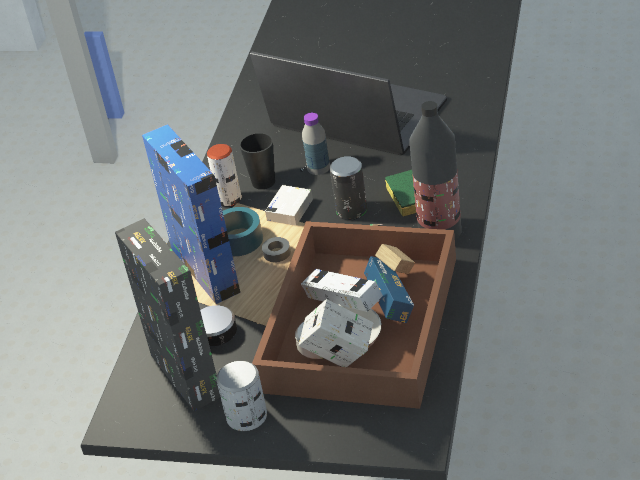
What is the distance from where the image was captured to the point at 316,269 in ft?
8.342

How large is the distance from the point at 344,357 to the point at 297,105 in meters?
0.808

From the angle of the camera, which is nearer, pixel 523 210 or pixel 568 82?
pixel 523 210

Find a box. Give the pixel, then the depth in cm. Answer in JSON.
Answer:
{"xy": [336, 334], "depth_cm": 225.2}

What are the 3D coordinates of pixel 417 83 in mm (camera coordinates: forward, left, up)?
(3083, -230, 370)

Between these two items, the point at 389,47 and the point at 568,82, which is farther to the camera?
the point at 568,82

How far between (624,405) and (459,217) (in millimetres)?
1099

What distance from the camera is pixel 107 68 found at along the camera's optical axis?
465.6 centimetres

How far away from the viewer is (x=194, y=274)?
2631 millimetres

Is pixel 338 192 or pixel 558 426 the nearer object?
pixel 338 192

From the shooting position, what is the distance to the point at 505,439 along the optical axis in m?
3.416

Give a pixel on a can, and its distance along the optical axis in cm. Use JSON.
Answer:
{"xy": [348, 188], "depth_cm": 266.8}

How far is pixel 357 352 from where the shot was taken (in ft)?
7.476

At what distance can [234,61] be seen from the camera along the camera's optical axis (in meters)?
5.005

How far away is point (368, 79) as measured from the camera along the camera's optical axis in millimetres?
2737

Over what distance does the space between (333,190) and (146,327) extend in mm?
524

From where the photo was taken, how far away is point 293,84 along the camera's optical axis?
9.423 feet

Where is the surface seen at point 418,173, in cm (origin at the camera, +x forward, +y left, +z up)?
(253.0, -19.1, 12.9)

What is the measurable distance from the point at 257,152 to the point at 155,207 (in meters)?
1.655
